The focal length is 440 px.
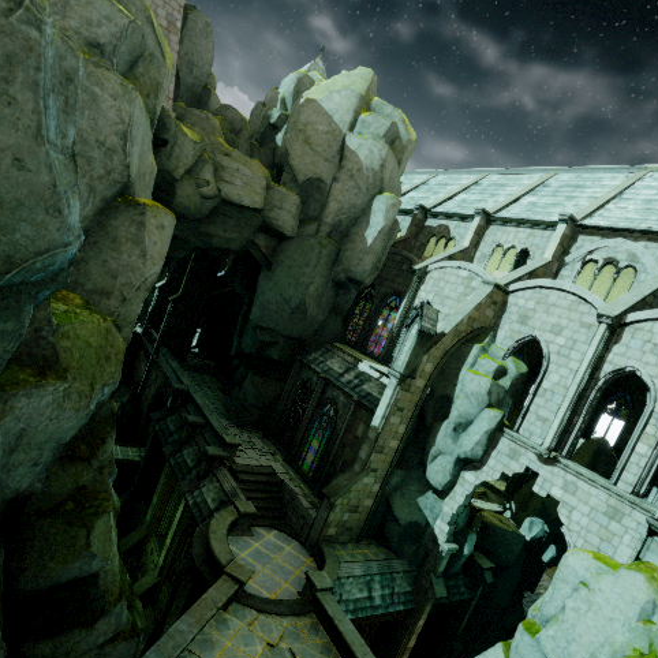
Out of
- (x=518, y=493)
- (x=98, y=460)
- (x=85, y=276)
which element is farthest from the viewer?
(x=518, y=493)

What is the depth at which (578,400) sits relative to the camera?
17.6 m

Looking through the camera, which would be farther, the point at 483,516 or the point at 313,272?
the point at 483,516

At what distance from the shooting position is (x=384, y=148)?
26156 millimetres

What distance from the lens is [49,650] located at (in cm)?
919

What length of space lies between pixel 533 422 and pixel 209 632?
15408 mm

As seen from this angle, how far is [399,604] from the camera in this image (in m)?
20.3

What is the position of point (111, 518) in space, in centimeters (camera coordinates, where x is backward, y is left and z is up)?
(-1030, 514, -450)

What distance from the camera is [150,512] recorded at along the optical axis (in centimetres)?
2660

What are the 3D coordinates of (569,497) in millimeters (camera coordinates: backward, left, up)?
(-16890, -9814, -6869)

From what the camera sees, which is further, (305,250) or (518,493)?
(518,493)

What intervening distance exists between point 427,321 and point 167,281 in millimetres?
30661

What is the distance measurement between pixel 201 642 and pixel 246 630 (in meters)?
1.69

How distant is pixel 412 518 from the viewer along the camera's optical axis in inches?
845

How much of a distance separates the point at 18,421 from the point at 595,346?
19152 millimetres

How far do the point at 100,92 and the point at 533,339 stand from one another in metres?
18.9

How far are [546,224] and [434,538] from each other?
18503 millimetres

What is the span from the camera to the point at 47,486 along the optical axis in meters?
9.65

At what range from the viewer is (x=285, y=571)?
18505mm

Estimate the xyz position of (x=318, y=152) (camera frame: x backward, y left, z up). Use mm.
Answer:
(-27072, 542, 10508)

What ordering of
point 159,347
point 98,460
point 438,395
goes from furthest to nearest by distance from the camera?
point 159,347, point 438,395, point 98,460

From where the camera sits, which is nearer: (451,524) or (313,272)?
(451,524)

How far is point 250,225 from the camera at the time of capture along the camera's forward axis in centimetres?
2547
